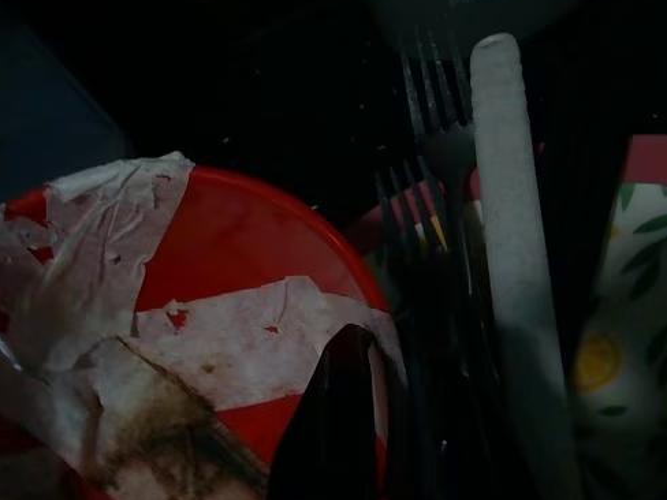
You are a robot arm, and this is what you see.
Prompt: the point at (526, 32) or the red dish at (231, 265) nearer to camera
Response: the red dish at (231, 265)

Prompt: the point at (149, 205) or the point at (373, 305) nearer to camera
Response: the point at (373, 305)

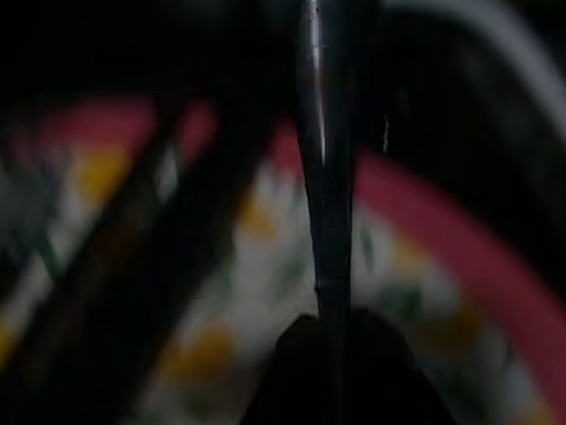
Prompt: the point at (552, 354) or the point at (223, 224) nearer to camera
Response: the point at (552, 354)

